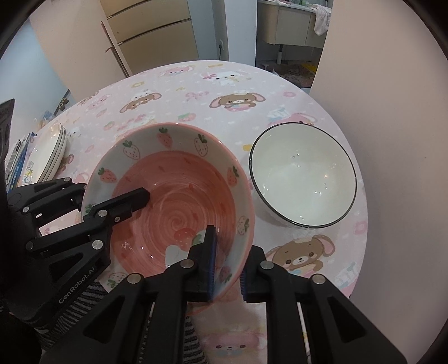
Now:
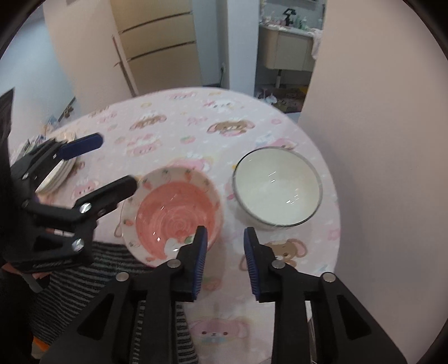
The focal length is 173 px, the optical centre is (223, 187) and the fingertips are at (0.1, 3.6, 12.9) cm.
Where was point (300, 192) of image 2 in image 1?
[329, 179]
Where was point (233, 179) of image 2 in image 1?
[250, 163]
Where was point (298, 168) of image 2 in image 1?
[326, 148]
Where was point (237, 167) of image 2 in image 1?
[253, 150]
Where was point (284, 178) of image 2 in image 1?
[308, 160]
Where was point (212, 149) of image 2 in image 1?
[216, 127]
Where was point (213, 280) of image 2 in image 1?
[227, 289]
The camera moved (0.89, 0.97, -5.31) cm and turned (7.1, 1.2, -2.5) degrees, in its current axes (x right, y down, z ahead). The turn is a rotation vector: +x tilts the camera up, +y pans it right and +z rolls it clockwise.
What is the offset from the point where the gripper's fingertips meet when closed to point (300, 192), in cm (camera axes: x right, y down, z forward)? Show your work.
In image 1: (329, 179)
Lens distortion: too large to triangulate
Estimated depth ≈ 22.5 cm
Right of the camera ≈ 10.8 cm
Down from the camera ≈ 0.8 cm
Offset = (right, down, depth) - fingertips = (10.8, 0.8, 22.5) - (0.1, 3.6, 12.9) = (10.7, -2.8, 9.6) cm
Between the fingers? no
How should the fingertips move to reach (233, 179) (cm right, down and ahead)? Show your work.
In image 1: (250, 163)
Lens distortion: small
With the camera's turn undone = (250, 163) rotated by (-7.1, -1.2, 2.5) degrees = (247, 186)
Shift in x = 247 - 233 = 14 px
Pixels from centre = 247 - 223 = 24 px
Depth = (focal length * move right - pixels from centre * move ahead) / shift = (173 * 0.89 - 24 * (-5.31)) / 14 = (153.97 - (-127.44)) / 14 = 281.41 / 14 = 20.1 cm
Right of the camera = (x - centre x) * depth / focal length = (233 - 223) * 20.1 / 173 = 1.2 cm
Down from the camera = (y - centre y) * depth / focal length = (179 - 187) * 20.1 / 173 = -0.9 cm
Offset = (right, down, depth) - fingertips = (1.2, -0.9, 20.1) - (0.1, 3.6, 12.9) = (1.1, -4.5, 7.2) cm
Between the fingers? no
